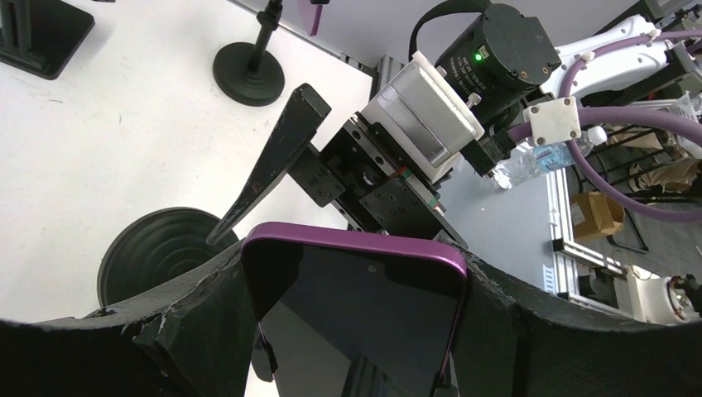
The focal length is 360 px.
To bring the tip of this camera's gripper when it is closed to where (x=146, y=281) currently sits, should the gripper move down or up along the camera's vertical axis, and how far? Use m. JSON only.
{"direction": "down", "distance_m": 0.042}

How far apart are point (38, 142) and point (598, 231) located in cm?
242.0

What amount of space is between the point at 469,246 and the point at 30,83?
70.9 centimetres

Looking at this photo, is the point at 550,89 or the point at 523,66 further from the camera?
the point at 550,89

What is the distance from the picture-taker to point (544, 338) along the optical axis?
64 mm

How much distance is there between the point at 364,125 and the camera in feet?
0.705

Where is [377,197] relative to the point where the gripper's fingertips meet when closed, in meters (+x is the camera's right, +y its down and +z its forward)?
(0.015, -0.022, 0.080)

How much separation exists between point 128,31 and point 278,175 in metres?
0.454

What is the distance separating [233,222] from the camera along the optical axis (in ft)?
0.768

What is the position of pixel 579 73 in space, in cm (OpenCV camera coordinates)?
(20.2, -11.7, 32.0)

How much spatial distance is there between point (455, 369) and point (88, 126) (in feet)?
1.672

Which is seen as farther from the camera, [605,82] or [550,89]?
[605,82]

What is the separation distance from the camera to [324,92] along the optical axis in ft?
2.122

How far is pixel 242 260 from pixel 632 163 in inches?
137.38

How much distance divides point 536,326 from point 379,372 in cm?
8.2

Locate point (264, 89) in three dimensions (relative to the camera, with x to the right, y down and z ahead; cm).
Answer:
(-14.4, -17.9, 56.7)

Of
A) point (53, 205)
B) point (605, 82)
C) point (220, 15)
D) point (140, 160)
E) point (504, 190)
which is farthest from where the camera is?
point (504, 190)

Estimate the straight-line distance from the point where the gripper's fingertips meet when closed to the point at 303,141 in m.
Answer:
0.085

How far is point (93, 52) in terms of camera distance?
0.472 m

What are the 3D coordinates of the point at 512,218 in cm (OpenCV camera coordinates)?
(34.8, 3.6, 79.1)

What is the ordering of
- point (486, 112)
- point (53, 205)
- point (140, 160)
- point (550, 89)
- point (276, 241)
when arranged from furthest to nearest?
point (140, 160) → point (53, 205) → point (550, 89) → point (486, 112) → point (276, 241)

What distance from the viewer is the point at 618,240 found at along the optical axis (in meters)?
2.504

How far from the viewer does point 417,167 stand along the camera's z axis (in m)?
0.207

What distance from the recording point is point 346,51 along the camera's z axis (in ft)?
2.442

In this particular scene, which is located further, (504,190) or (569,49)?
(504,190)

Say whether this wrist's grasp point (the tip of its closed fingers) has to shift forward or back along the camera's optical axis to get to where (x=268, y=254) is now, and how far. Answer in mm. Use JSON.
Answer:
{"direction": "back", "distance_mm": 36}

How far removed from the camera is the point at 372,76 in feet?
2.432
